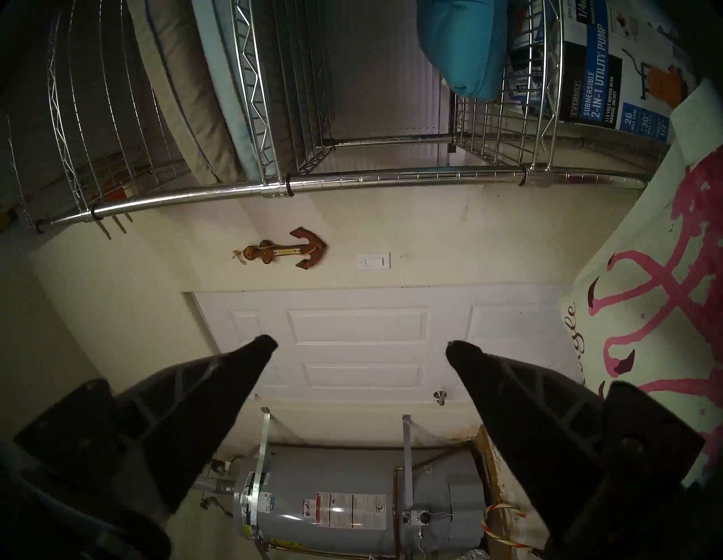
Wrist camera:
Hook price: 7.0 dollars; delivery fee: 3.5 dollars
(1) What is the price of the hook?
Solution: 7.0 dollars
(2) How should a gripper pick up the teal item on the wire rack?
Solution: Grip it gently, clear of the wires.
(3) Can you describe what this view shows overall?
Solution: The view shows a utility or storage space with wire shelving, pale walls and a white door, seen at an odd angle. A grey tank with metal straps, a wall decoration and a cloth printed with pink flamingos are also in view. Two dark gripper fingers reach in from the sides.
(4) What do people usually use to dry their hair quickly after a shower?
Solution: A hair dryer
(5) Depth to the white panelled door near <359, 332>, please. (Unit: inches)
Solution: 49.3
